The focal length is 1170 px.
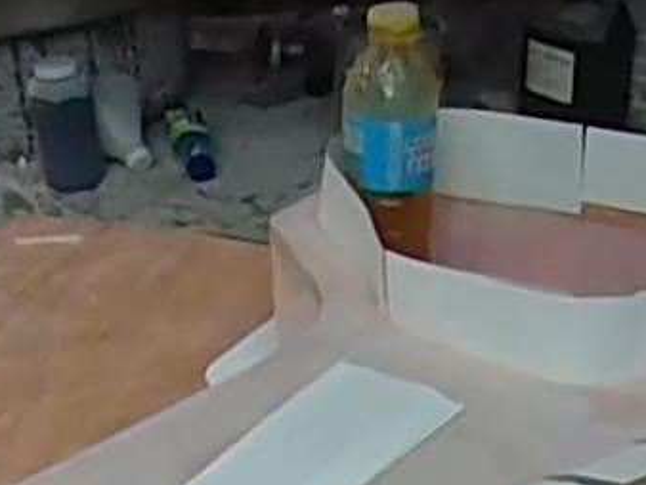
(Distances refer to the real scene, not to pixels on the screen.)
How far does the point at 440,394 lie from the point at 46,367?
395 millimetres

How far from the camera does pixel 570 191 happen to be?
80.4 centimetres

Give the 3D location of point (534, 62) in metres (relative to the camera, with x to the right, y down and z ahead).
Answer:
(0.322, -0.276, 1.816)

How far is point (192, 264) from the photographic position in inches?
39.36

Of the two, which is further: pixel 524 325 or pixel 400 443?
pixel 524 325

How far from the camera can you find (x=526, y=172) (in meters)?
0.81

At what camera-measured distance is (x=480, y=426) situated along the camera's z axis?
0.57 m

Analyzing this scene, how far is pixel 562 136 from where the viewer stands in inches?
31.14

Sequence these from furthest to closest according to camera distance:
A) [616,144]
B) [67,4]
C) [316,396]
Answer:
1. [67,4]
2. [616,144]
3. [316,396]

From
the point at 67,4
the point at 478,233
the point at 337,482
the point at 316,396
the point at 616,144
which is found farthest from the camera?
the point at 67,4

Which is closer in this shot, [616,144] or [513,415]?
[513,415]

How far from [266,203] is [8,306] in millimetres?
780

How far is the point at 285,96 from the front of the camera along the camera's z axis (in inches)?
82.02

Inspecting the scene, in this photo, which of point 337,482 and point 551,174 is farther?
point 551,174

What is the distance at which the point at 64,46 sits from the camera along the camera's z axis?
1823 mm

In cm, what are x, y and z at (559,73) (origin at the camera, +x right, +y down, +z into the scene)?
(35.8, -25.7, 180.8)

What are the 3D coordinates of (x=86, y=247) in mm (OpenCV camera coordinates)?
(-210, 4, 1035)

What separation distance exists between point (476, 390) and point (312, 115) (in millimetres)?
1457

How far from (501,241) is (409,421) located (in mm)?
308

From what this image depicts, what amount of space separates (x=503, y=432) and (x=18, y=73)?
1.36 m

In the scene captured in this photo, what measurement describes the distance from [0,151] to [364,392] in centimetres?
138.3

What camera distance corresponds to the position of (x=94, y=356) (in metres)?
0.90

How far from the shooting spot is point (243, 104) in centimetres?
206.1
